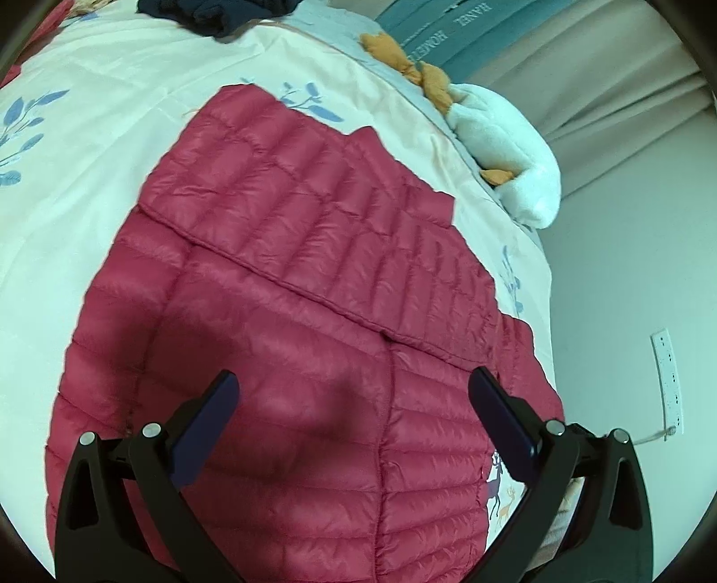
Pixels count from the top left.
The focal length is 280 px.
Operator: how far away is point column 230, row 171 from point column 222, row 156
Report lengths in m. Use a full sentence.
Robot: The vector from point column 222, row 156 to point column 230, row 171 has a length of 0.015 m.
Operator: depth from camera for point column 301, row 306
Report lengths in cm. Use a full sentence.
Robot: The camera sees point column 301, row 306 at a depth of 18.5 cm.
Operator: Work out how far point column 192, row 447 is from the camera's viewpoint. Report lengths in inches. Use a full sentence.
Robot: In this image, the depth of point column 192, row 447 is roughly 2.5 in.
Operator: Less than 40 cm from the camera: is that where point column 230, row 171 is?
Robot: yes
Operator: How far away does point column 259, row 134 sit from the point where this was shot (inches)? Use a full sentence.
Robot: Point column 259, row 134 is at a depth of 7.4 in.
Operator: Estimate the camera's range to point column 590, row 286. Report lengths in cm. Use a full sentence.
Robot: In this image, the depth of point column 590, row 286 is roughly 89.7 cm.
